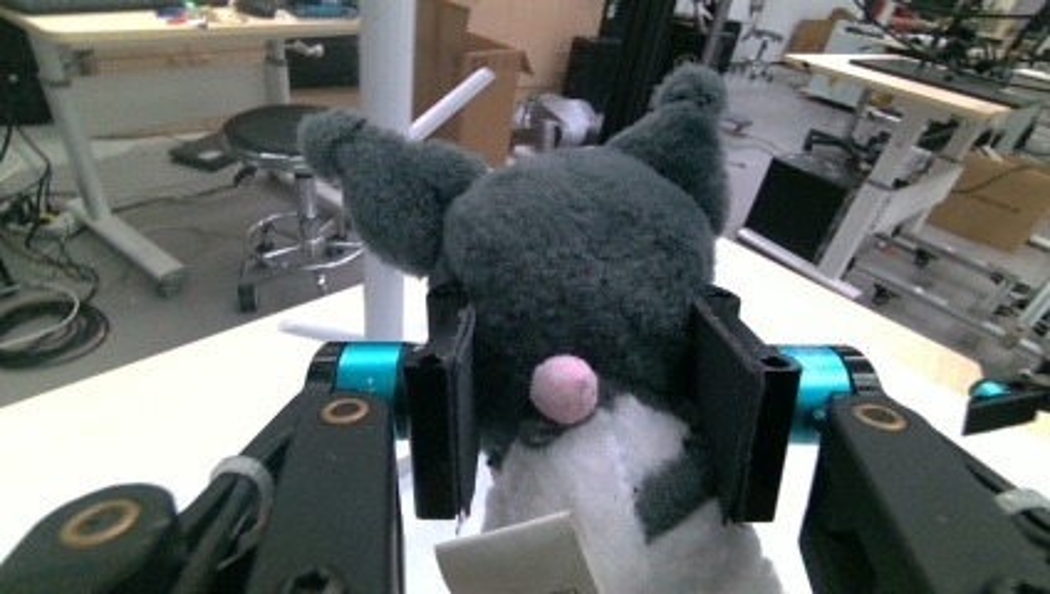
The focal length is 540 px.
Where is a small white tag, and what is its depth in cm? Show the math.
Position in the image: (526, 558)
Opposite edges: (437, 553), (583, 553)
Size in the image = 583 - 437 = 146 px
Real size ≈ 1.8 cm
Depth = focal length * real size / size in the image = 540 * 1.8 / 146 = 6.7 cm
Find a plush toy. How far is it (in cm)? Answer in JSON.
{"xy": [570, 233], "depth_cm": 8.3}
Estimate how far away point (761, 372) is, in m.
0.070
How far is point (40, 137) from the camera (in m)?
1.833
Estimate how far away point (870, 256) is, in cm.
218.5
